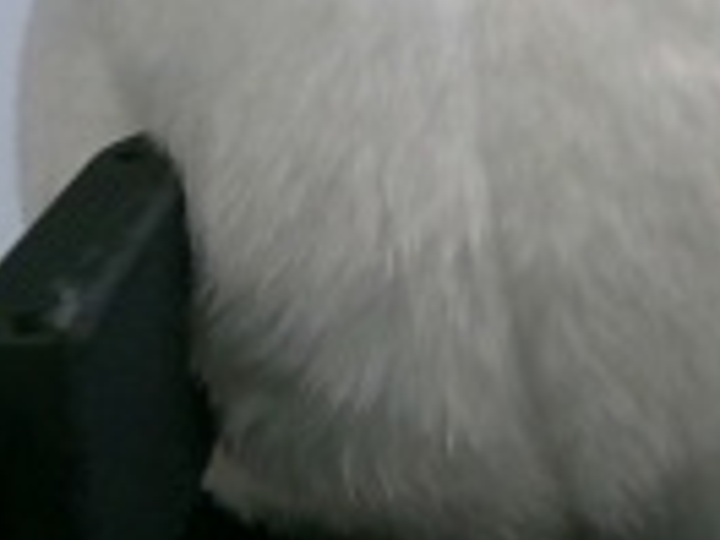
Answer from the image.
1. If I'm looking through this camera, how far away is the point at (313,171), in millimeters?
79 millimeters.
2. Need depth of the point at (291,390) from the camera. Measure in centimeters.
8.5 centimeters.
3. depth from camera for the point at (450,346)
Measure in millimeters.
78 millimeters.
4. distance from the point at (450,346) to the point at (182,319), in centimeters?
2.1 centimeters.
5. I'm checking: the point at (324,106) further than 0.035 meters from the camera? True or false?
True.
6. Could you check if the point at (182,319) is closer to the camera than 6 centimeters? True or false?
False.
